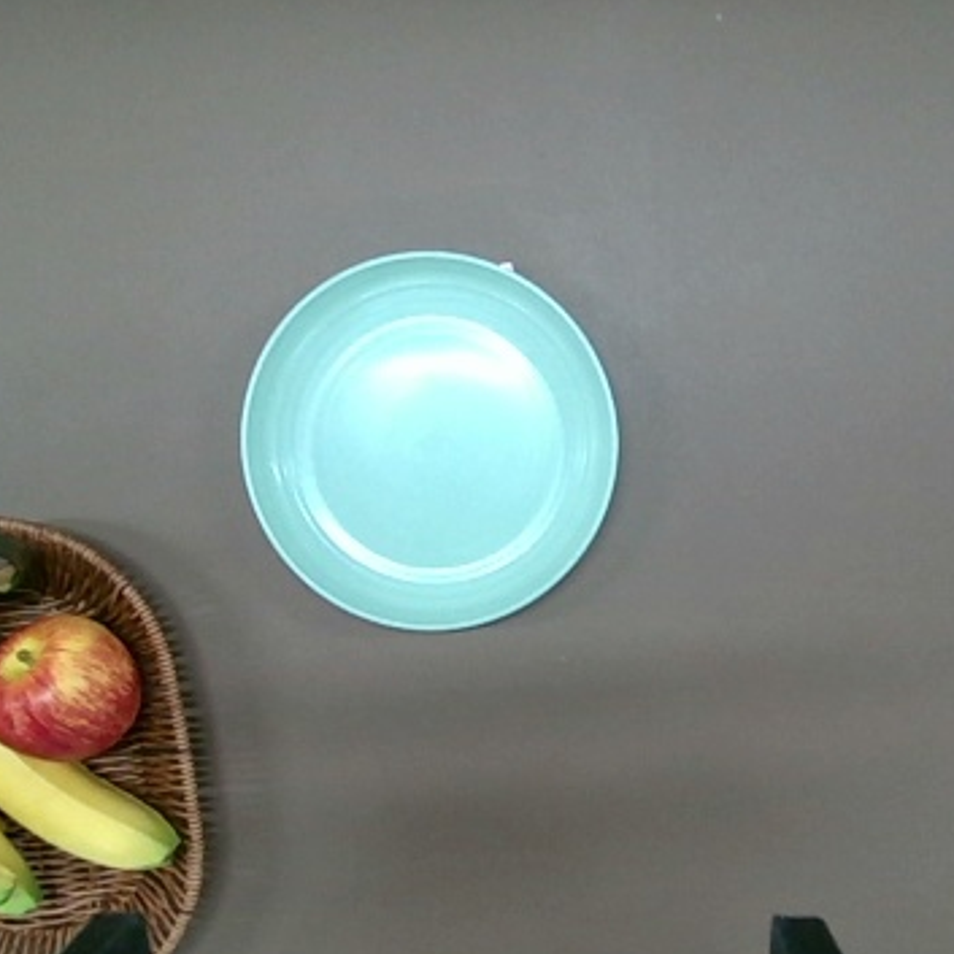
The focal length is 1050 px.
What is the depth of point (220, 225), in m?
0.56
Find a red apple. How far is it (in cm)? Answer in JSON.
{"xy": [63, 685], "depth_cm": 52.6}
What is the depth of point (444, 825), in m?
0.59
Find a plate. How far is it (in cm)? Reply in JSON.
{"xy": [428, 428], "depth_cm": 56.7}
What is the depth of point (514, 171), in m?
0.56
